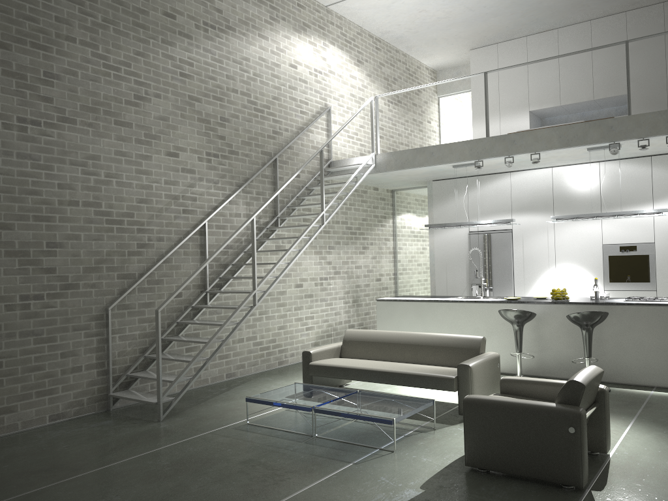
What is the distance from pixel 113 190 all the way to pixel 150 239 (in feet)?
2.41

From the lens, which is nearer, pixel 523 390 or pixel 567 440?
pixel 567 440

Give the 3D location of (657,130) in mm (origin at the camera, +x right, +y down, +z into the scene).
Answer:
(3952, -1471, 7072)

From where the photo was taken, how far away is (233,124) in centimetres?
809

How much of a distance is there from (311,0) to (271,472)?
7935mm

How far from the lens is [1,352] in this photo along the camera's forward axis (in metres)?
5.47

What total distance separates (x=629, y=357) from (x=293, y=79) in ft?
20.4

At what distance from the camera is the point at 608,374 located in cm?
701

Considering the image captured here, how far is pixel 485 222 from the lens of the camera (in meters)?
8.58

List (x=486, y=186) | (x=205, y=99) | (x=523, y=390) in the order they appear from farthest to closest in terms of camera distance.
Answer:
1. (x=486, y=186)
2. (x=205, y=99)
3. (x=523, y=390)

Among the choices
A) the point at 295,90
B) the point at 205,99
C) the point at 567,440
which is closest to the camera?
the point at 567,440

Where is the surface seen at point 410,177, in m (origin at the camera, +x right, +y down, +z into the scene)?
(1.33, -1.27, 10.08)

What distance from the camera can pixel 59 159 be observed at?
6.00 m

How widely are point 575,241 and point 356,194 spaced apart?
3.80m

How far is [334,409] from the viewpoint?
505 centimetres

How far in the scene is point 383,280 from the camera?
11.3 m

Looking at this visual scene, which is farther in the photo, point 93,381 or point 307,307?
point 307,307

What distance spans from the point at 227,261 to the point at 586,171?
18.5 feet

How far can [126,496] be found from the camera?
3943 mm

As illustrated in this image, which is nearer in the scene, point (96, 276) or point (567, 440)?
point (567, 440)

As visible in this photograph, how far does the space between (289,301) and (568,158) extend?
184 inches

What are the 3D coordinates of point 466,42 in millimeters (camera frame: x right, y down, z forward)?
(2704, -4267, 11843)

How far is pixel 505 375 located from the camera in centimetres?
767
